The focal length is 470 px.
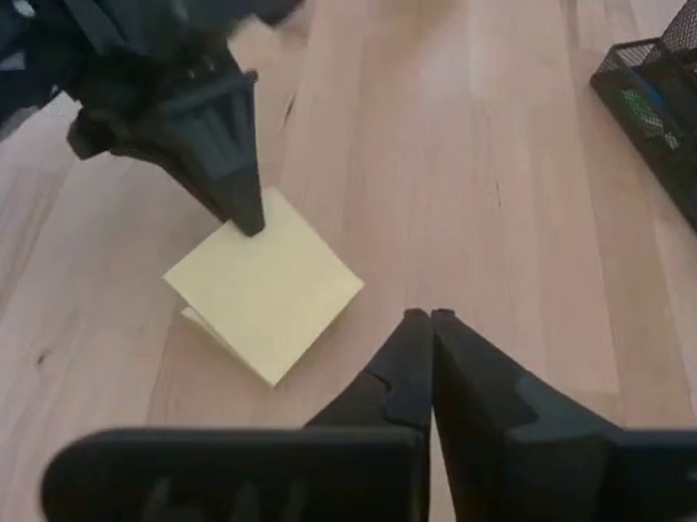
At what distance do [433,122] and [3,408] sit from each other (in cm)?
33.4

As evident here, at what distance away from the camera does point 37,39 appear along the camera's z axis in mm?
185

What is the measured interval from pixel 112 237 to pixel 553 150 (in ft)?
1.083

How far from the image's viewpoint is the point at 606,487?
0.120 ft

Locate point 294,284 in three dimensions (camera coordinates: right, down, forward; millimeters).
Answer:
(-29, 13, 264)

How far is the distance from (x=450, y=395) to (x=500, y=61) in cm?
40.2

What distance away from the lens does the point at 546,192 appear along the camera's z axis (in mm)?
353

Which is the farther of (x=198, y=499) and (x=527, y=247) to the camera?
(x=527, y=247)

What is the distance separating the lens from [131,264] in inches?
12.20

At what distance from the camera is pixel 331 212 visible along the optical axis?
0.334m

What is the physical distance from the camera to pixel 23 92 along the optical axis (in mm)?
187

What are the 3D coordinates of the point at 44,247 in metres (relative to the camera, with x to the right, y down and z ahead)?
(-0.190, -0.009, 0.313)

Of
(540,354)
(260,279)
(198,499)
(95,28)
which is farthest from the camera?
(540,354)

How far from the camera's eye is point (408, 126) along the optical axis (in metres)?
0.372

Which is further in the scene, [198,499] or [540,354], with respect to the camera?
[540,354]

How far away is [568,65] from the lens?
415 millimetres

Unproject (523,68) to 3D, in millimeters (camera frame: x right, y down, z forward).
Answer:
(156, -171, 409)

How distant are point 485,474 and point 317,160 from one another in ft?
1.010

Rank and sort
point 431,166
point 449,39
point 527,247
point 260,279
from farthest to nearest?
point 449,39, point 431,166, point 527,247, point 260,279

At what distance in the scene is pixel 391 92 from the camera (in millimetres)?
388

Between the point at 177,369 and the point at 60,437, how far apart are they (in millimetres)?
66

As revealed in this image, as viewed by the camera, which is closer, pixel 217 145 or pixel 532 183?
pixel 217 145

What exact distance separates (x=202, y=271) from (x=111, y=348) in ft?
0.281
